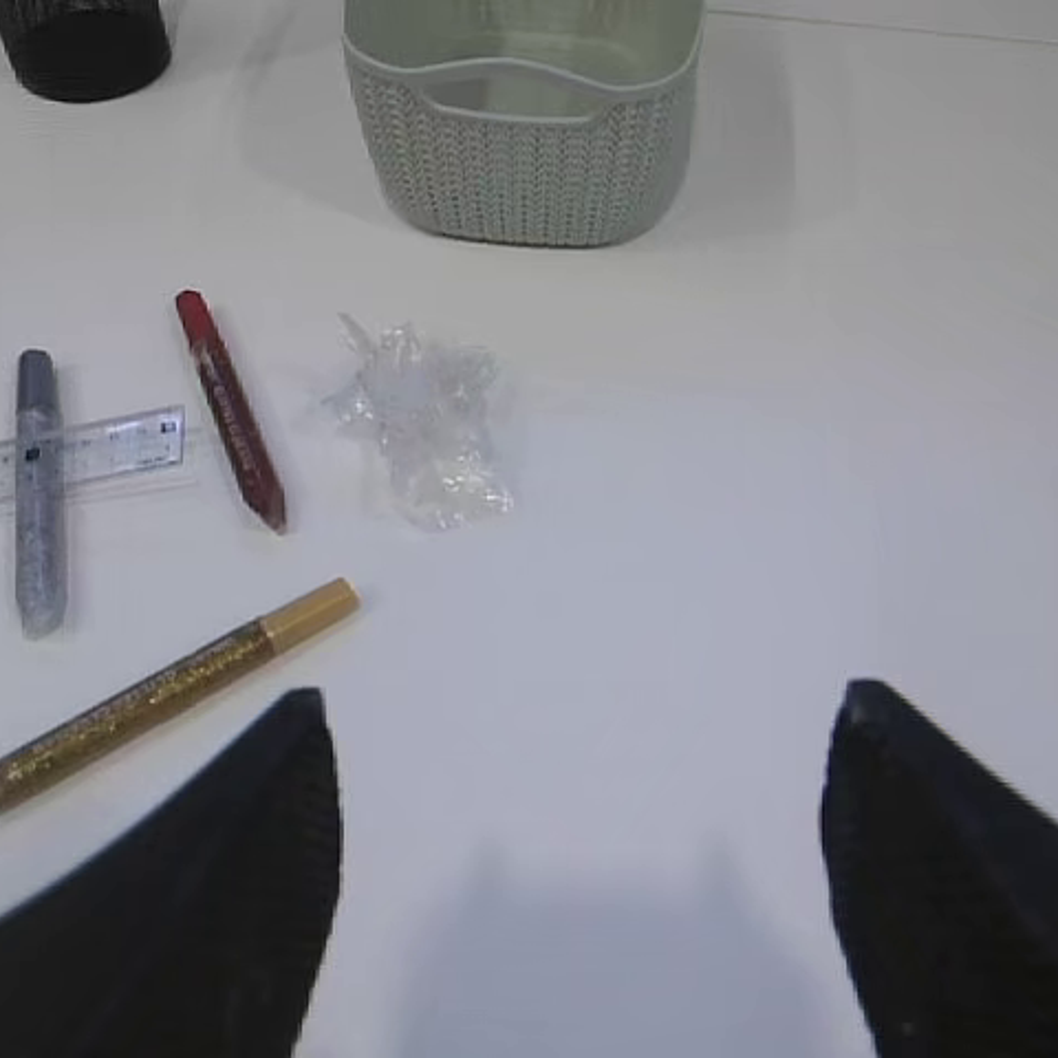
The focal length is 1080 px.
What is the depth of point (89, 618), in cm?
37.5
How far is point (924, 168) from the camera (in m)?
0.562
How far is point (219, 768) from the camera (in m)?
0.098
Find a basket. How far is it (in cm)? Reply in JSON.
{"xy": [525, 120], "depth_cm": 43.8}
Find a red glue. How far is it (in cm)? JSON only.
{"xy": [230, 411], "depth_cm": 41.9}
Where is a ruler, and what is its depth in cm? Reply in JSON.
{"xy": [122, 450], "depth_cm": 39.8}
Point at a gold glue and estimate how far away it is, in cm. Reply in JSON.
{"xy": [153, 697], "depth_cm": 34.8}
